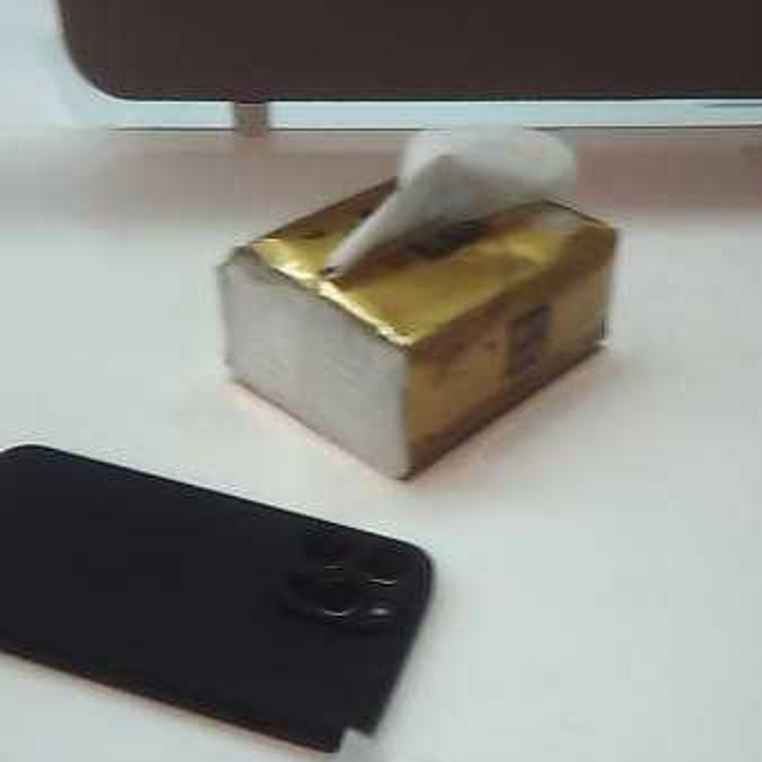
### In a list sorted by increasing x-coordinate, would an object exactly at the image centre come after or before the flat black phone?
after

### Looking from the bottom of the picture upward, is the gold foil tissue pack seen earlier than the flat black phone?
no

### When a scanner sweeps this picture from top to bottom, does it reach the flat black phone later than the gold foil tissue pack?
yes

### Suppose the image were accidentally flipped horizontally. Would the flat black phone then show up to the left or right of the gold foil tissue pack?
right

